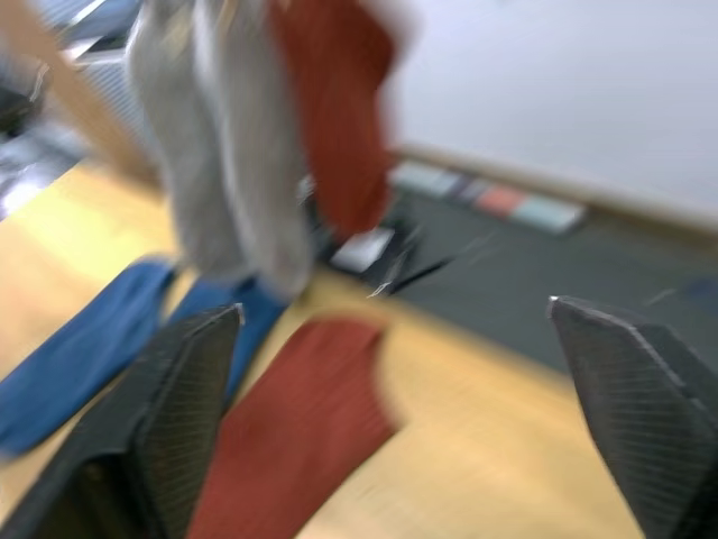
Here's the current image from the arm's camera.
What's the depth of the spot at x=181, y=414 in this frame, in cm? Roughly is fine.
7
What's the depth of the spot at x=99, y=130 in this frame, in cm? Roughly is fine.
46
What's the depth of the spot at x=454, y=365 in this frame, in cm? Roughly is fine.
24
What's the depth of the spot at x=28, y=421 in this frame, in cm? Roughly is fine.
30
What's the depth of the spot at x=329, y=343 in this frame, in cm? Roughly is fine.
28
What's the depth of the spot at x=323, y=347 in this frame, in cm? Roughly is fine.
28
